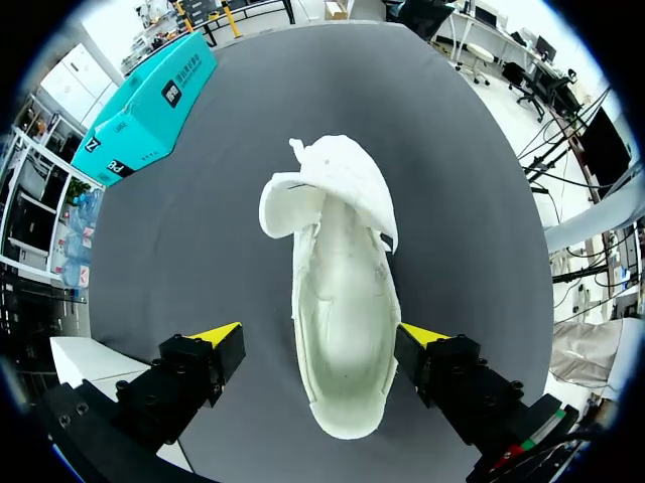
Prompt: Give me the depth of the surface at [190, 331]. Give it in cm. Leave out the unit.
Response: 23.3

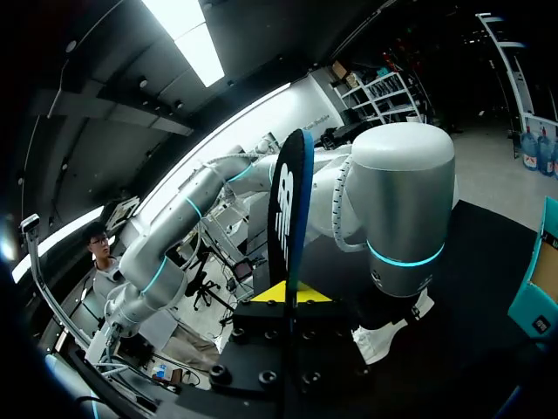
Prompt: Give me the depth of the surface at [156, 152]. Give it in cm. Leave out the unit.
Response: 376.2

